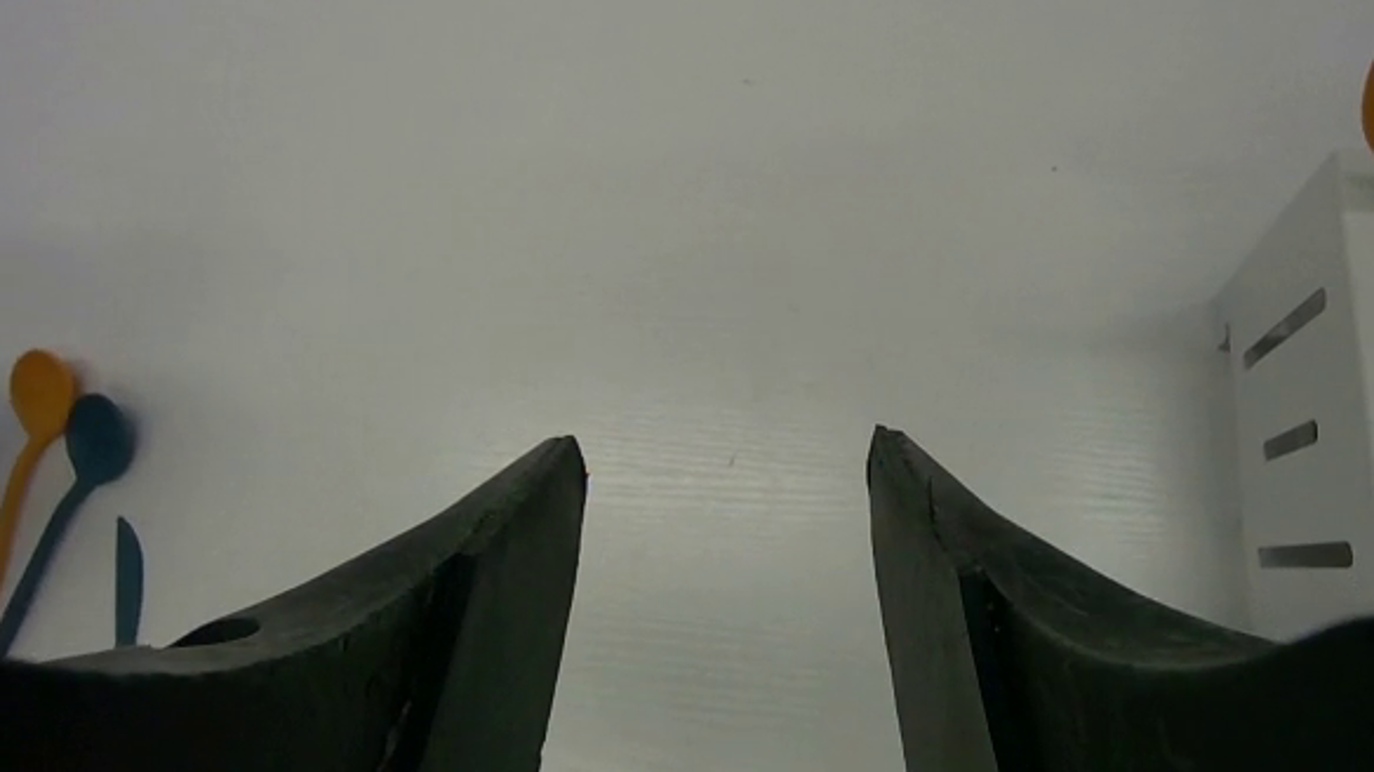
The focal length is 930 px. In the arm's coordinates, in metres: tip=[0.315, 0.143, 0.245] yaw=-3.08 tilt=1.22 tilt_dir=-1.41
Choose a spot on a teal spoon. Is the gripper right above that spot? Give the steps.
Teal spoon: pixel (102, 441)
Spot straight below the gripper: (898, 565)
Gap right in the picture ≈ -0.371 m
Gap up in the picture ≈ 0.066 m
Picture right, in the arm's axes = (cos(yaw), sin(yaw)) = (cos(-3.08), sin(-3.08)) = (-0.998, -0.062)
Picture up, in the arm's axes = (-sin(yaw), cos(yaw)) = (0.062, -0.998)
Move = gap right * picture right + gap up * picture up = -0.371 * (-0.998, -0.062) + 0.066 * (0.062, -0.998) = (0.374, -0.043) m
Target = tip + move = (0.315, 0.143) + (0.374, -0.043) = (0.689, 0.100) m
Distance to move = sqrt(0.374^2 + (-0.043)^2) = 0.376 m
Lined up (within 0.02 m)? 0.376 >= 0.02, so no
